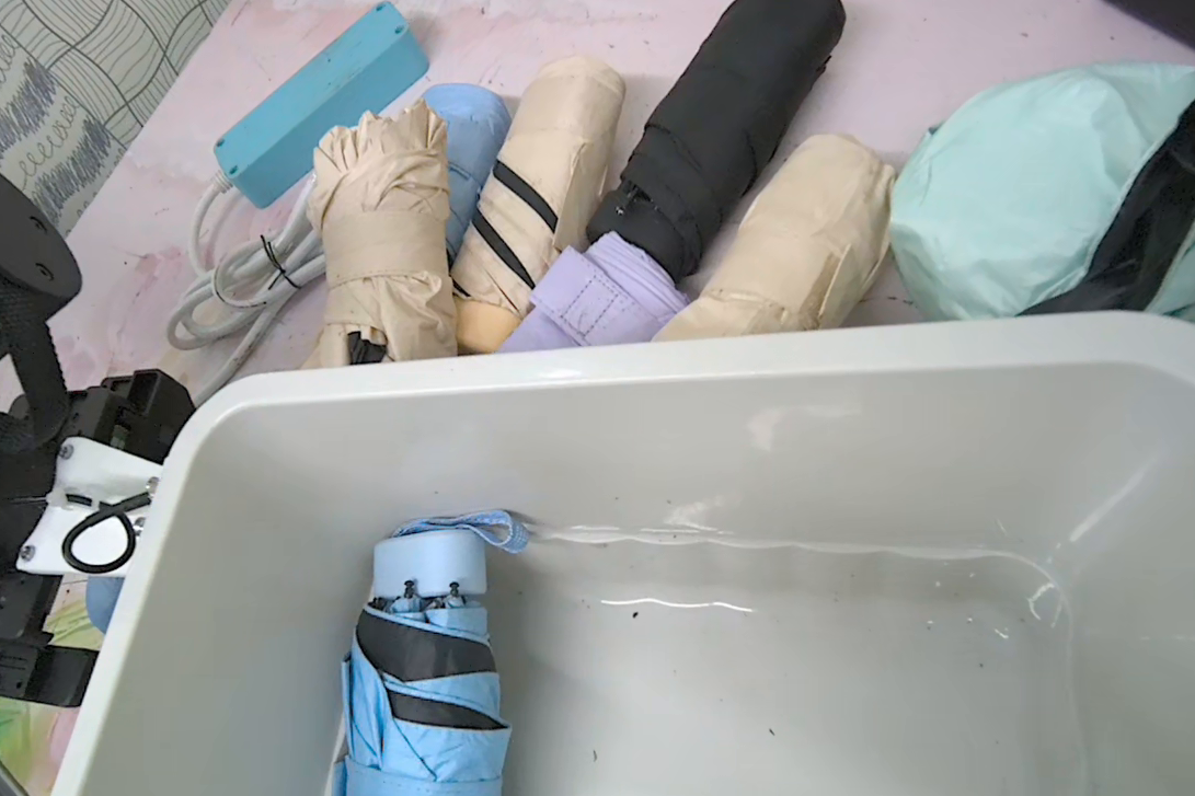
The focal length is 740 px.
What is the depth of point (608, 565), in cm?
32.2
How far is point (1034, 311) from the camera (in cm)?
25.6
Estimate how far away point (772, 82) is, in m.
0.356
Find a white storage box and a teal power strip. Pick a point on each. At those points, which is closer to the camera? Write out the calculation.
White storage box: pixel (932, 592), depth ≈ 28.2 cm
Teal power strip: pixel (370, 64), depth ≈ 50.1 cm
Comparison: 28.2 < 50.1
Answer: white storage box
